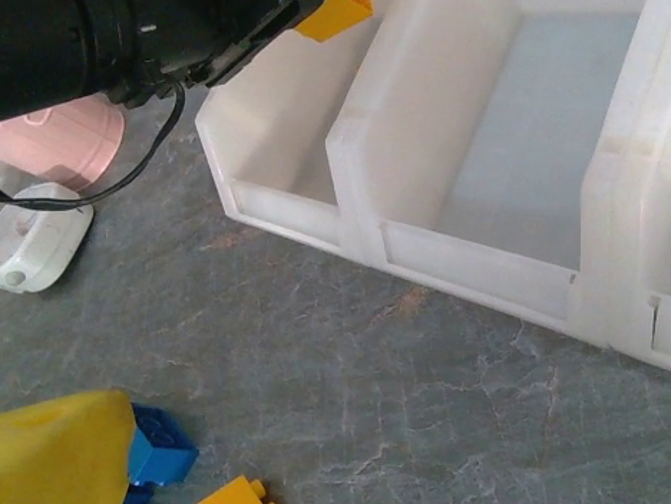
Q: Is the blue brick at x=158, y=455 placed to the left of the hand?
a. No
b. Yes
A: b
Q: Picture the gripper moving 11 in forward the way it points: would its fingertips end up past the blue brick at x=158, y=455?
a. Yes
b. No
A: a
Q: Gripper should back off from the blue brick at x=158, y=455. Down or up in the image?
a. down
b. up
A: b
